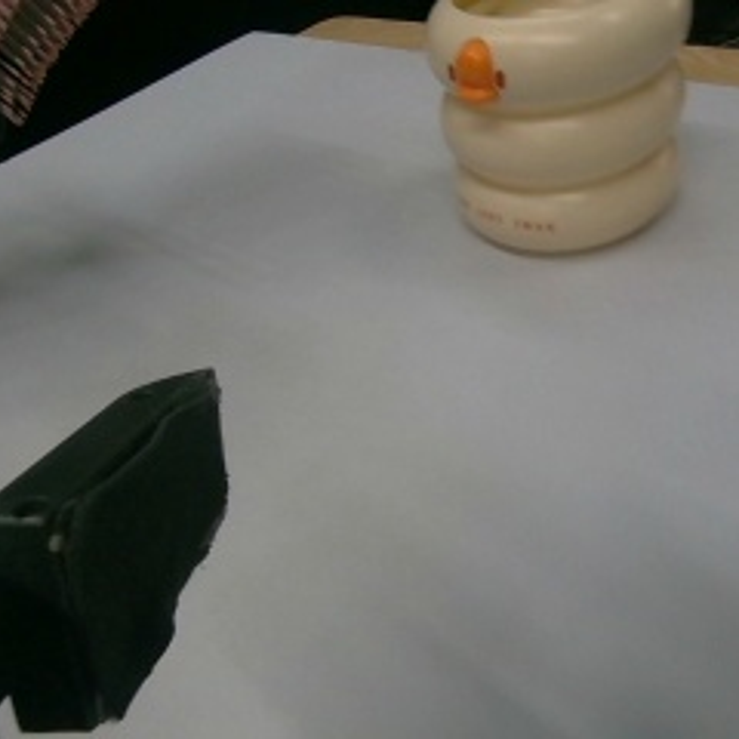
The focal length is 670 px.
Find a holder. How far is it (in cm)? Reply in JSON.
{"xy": [561, 130], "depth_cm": 25.1}
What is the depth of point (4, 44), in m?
0.253
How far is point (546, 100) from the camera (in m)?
0.242
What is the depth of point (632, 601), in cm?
18.1
